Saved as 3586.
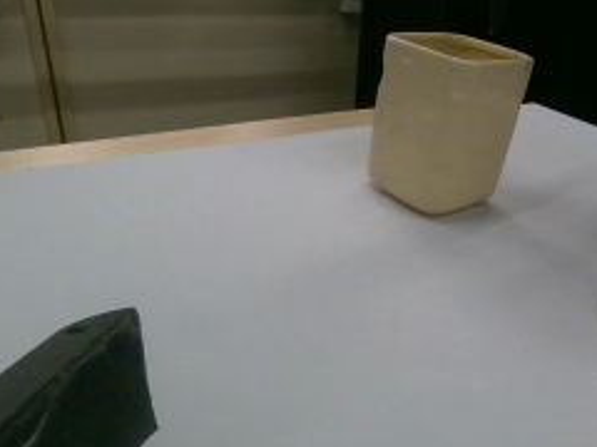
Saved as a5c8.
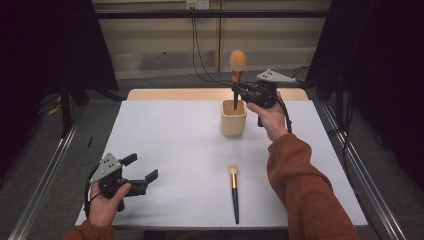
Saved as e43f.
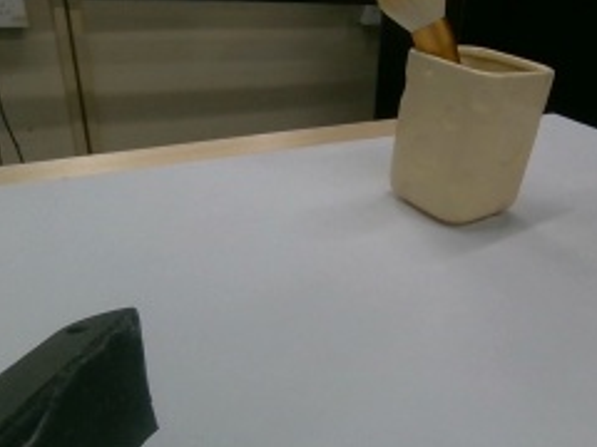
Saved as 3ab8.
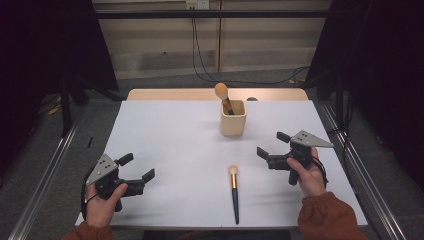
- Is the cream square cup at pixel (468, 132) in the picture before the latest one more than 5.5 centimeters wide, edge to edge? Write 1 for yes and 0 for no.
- 1
